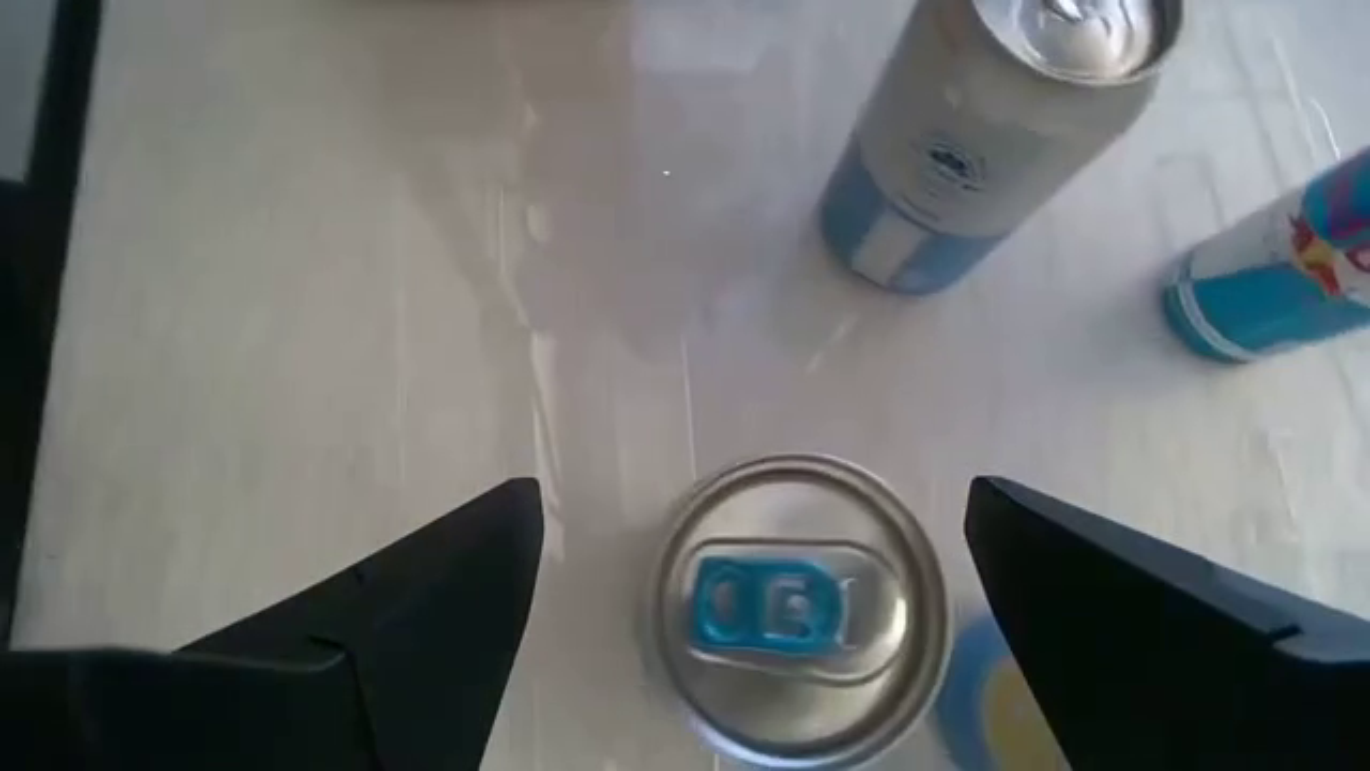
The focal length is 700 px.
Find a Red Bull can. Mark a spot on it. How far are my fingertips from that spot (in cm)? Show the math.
Where the fingertips would meet: at (762, 506), depth ≈ 10.9 cm
Red Bull can: at (1268, 292), depth ≈ 23.9 cm
Ahead = object depth − fingertip depth = 23.9 − 10.9 = 13.0 cm
Right of the fingertips ≈ 18.9 cm
Down from the fingertips ≈ -5.2 cm
Straight-line distance = √(ahead² + right² + down²) = √(13.0² + 18.9² + (-5.2)²) = 23.5 cm
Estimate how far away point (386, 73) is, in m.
0.286
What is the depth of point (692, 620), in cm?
11.3
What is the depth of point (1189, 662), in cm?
6.5
